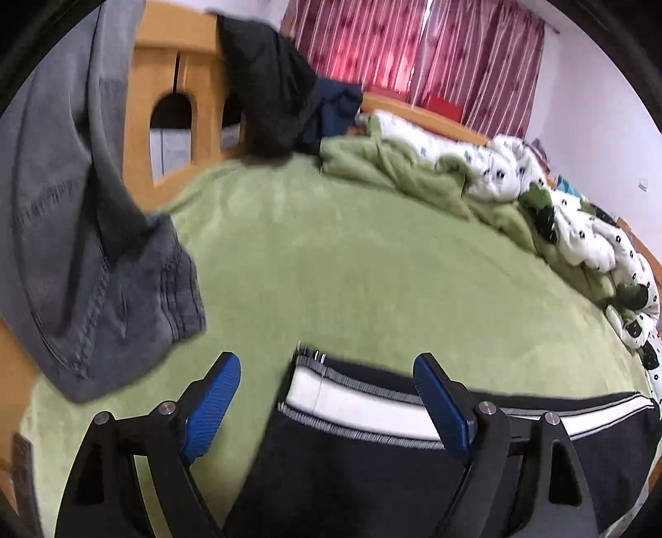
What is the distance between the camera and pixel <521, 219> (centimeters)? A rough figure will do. 58
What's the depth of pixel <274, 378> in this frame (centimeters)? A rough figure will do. 21
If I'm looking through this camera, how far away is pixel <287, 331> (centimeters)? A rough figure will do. 26
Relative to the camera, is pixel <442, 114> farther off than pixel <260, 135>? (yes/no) Yes.
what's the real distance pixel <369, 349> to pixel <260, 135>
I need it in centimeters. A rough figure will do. 58
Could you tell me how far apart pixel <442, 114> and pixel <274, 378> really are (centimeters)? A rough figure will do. 225
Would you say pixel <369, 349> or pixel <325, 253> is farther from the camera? pixel <325, 253>
